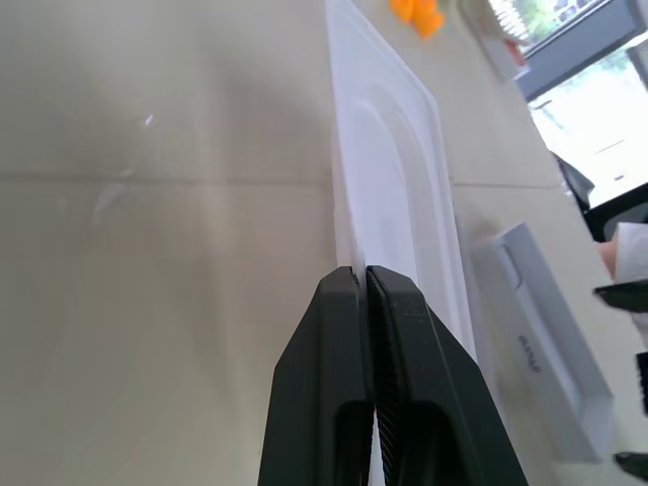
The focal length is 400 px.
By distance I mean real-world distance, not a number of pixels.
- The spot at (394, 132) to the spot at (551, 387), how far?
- 231 mm
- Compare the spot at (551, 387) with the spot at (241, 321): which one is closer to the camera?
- the spot at (241, 321)
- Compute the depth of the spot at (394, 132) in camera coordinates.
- 208 mm
